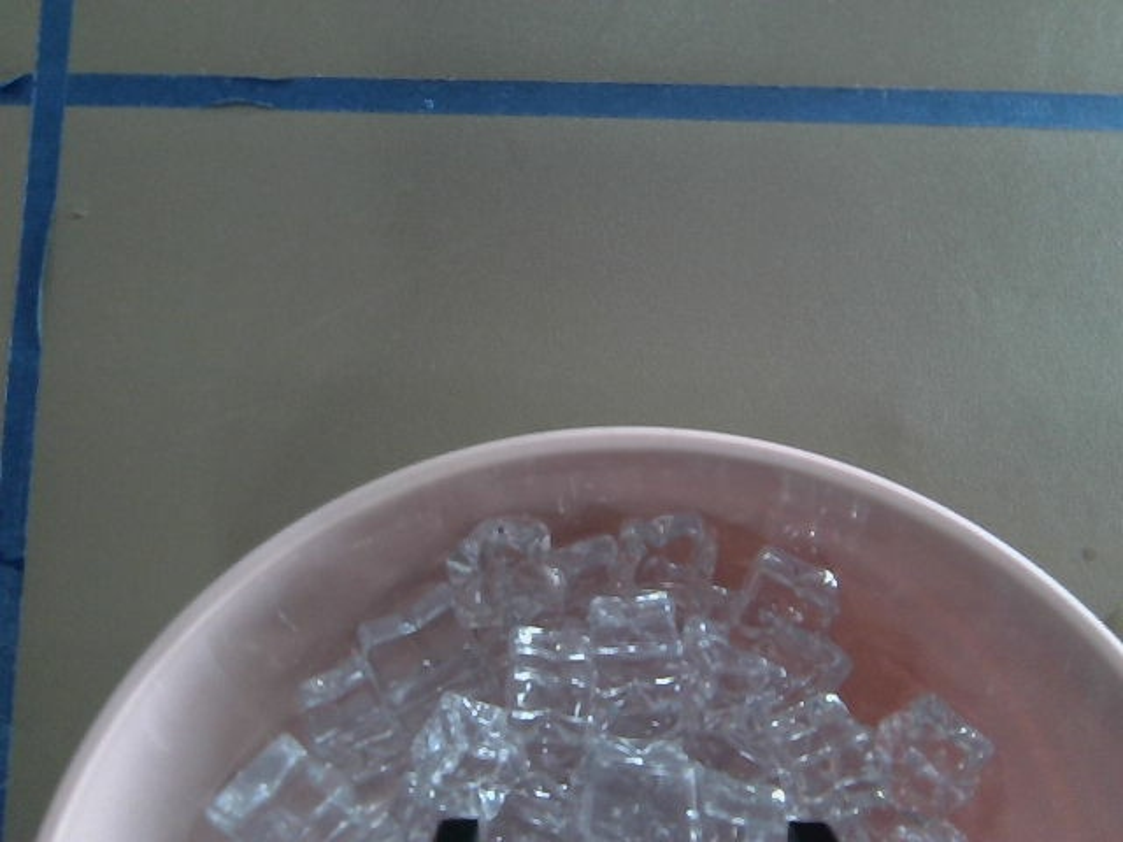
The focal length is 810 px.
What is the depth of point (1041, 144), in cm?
22.7
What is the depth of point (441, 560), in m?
0.18
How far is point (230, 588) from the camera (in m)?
0.13
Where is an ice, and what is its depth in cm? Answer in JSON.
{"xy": [934, 755], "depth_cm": 17.7}
